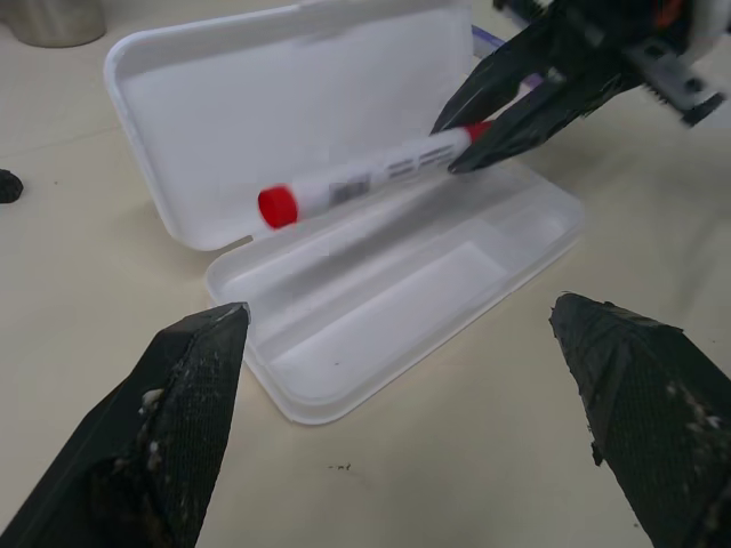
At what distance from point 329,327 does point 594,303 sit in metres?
0.122

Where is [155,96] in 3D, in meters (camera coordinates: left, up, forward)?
(0.077, 0.066, 0.164)

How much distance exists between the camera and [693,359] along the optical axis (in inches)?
2.69

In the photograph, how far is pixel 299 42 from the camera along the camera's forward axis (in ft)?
0.638

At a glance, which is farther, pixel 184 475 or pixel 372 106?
pixel 372 106

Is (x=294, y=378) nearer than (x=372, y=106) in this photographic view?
Yes

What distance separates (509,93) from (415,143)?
5.2 cm

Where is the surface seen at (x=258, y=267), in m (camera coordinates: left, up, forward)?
(0.050, 0.004, 0.211)

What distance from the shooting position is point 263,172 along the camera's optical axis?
201 mm

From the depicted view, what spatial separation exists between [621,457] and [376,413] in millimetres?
103

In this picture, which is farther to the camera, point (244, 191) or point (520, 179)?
point (520, 179)

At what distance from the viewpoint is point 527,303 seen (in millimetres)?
214

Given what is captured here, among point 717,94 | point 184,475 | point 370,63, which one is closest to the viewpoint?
point 184,475

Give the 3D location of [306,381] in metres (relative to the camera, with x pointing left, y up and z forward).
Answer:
(0.023, -0.042, 0.177)

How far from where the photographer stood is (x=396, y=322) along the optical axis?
0.199 m

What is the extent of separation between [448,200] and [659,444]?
201mm

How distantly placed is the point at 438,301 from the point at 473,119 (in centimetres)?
8.2

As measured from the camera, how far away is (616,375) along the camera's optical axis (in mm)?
78

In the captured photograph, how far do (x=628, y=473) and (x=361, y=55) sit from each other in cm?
20.3

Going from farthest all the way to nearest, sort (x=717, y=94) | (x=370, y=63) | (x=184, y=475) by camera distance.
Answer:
(x=370, y=63), (x=717, y=94), (x=184, y=475)

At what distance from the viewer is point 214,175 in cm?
18.7

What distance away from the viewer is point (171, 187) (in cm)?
17.8

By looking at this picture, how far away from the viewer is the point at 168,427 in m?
0.063
